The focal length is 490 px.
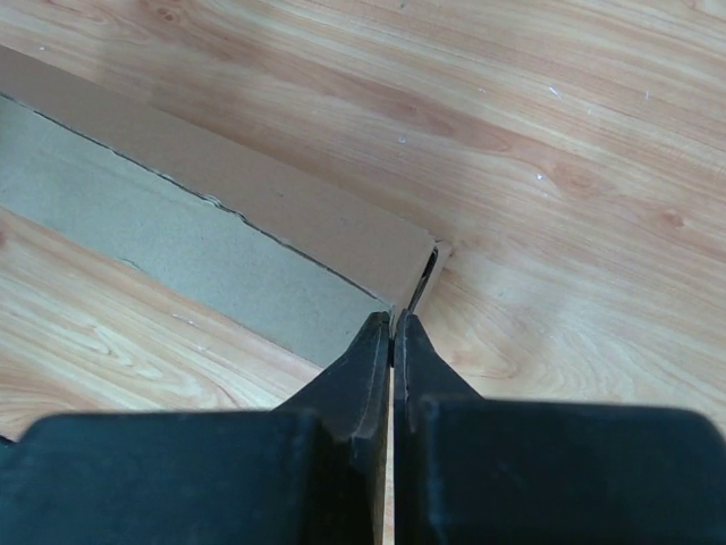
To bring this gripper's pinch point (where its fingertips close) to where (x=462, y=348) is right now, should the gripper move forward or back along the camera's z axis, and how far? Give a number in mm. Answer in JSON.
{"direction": "forward", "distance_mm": 91}

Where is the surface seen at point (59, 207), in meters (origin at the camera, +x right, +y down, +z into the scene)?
(-0.107, -0.023, 0.177)

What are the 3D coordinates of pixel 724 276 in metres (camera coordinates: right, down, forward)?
(0.165, 0.002, 0.211)

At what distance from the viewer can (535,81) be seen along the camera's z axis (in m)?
0.223

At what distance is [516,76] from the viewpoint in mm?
225

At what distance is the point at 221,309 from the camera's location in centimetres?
16.8

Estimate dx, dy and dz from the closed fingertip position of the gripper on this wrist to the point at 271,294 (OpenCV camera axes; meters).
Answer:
(-0.032, -0.010, 0.013)

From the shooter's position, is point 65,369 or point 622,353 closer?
point 622,353

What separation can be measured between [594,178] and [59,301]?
0.984 ft

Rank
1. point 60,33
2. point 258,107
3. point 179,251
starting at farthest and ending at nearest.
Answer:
point 60,33 > point 258,107 > point 179,251

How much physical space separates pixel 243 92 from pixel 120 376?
0.174 m

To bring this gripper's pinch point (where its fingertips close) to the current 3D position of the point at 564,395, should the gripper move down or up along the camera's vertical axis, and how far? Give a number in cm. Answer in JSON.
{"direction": "down", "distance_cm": 4.3}

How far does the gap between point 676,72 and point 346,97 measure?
15.3 centimetres

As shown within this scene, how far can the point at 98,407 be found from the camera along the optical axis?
0.959 feet

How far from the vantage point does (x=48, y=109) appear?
0.530 ft

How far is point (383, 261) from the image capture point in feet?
0.484

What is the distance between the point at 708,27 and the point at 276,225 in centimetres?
21.0

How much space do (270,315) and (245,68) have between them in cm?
15.3

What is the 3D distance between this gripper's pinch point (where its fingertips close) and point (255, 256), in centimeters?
4.5

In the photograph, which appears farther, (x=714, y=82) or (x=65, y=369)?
(x=65, y=369)

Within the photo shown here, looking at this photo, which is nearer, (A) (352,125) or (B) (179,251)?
(B) (179,251)

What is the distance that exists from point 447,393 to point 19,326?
30.7 centimetres

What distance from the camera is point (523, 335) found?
23.4 centimetres

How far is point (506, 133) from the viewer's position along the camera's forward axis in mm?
228

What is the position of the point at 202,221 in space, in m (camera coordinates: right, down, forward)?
(-0.053, -0.017, 0.164)

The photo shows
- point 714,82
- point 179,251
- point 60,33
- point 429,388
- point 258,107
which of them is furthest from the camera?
point 60,33

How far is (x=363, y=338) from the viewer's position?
0.119 metres
